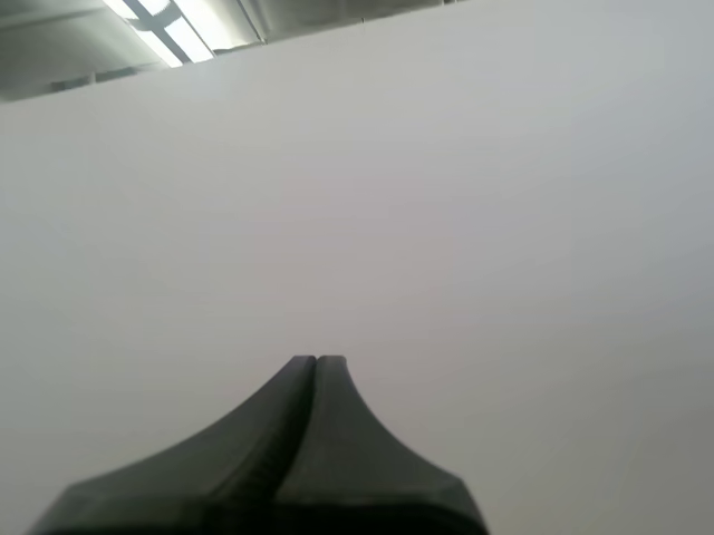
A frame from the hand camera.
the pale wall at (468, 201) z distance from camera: 13.1 inches.
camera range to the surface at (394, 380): 12.8 inches.
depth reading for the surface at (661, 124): 12.7 inches.
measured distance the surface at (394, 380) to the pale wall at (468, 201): 5.8 inches.
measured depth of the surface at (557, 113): 12.9 inches.
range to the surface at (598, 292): 13.0 inches.
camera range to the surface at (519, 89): 13.0 inches.
